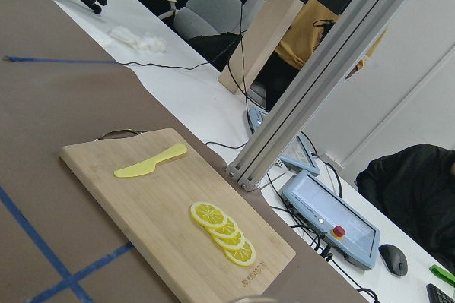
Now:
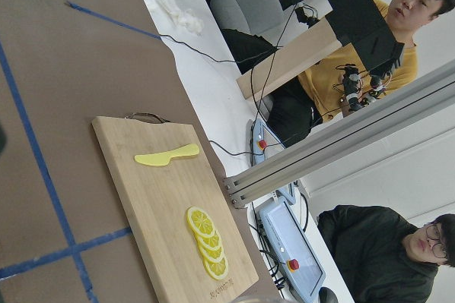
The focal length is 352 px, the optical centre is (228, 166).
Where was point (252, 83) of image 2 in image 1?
[234, 76]
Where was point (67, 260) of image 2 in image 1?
[65, 293]
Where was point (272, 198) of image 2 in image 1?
[293, 176]
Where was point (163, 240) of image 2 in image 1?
[169, 243]
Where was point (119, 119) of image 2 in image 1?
[87, 143]
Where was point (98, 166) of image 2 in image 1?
[78, 194]
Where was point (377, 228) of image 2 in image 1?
[418, 168]
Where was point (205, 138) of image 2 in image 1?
[194, 138]
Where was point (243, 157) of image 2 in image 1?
hidden
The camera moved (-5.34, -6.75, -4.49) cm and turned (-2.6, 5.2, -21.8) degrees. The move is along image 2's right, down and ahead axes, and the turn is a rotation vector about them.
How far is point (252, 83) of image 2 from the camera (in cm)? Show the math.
Same point in image 1: (234, 76)
Lens distortion: small
With the camera's turn undone = (234, 76) rotated by (2.6, -5.2, 21.8) degrees = (239, 62)
Disparity in y = 62 − 83 = -21 px
Pixels from centre = 62 − 166 = -104 px
Depth = (focal length × move down − pixels from centre × move ahead) ÷ disparity = (352 × (-6.75) − (-104) × (-4.49)) ÷ (-21) = (-2376 − 466.96) ÷ (-21) = -2842.96 ÷ (-21) = 135.4 cm
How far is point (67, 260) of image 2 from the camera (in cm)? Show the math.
Same point in image 1: (65, 293)
Lens distortion: small
With the camera's turn undone = (65, 293) rotated by (2.6, -5.2, 21.8) degrees = (-8, 204)
Disparity in x = -8 − 67 = -75 px
Pixels from centre = -8 − 228 = -236 px
Depth = (focal length × move right − pixels from centre × move ahead) ÷ disparity = (352 × (-5.34) − (-236) × (-4.49)) ÷ (-75) = (-1879.68 − 1059.64) ÷ (-75) = -2939.32 ÷ (-75) = 39.2 cm
